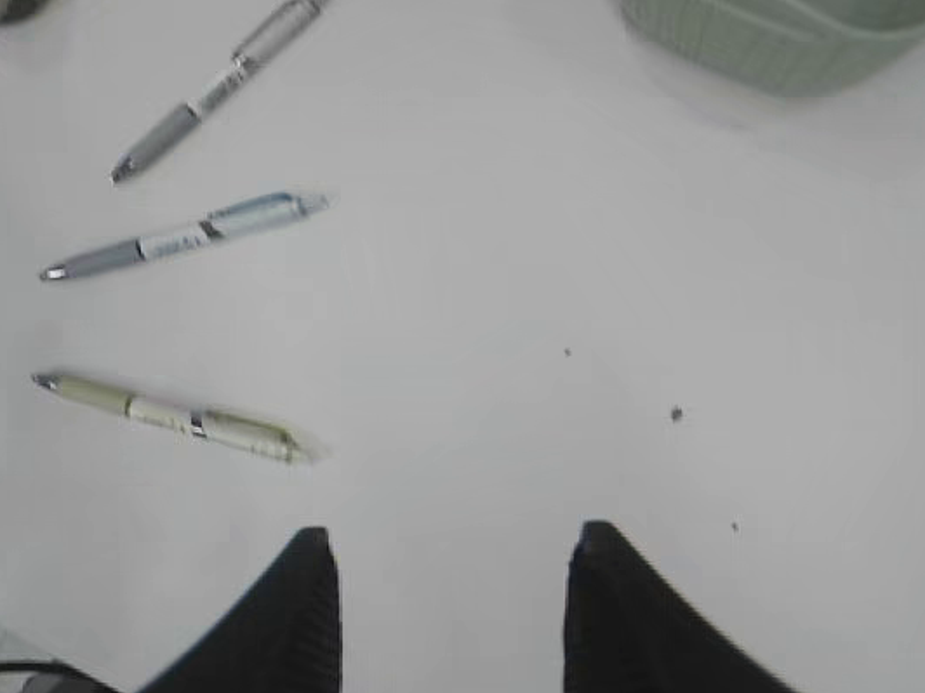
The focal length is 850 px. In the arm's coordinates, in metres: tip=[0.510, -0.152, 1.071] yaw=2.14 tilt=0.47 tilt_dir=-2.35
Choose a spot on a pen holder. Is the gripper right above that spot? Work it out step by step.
Pen holder: pixel (786, 39)
Going straight down, the gripper lands at: (503, 440)
Error right in the image ≈ 0.115 m
Error up in the image ≈ 0.161 m
Image right, in the arm's axes = (cos(yaw), sin(yaw)) = (cos(2.14), sin(2.14)) = (-0.539, 0.842)
Image up, in the arm's axes = (-sin(yaw), cos(yaw)) = (-0.842, -0.539)
Move = error right * image right + error up * image up = 0.115 * (-0.539, 0.842) + 0.161 * (-0.842, -0.539) = (-0.198, 0.010) m
New position = tip + move = (0.510, -0.152) + (-0.198, 0.010) = (0.312, -0.142) m
Distance to move = sqrt((-0.198)^2 + 0.010^2) = 0.198 m
Lined up (within 0.02 m)? 0.198 >= 0.02, so no
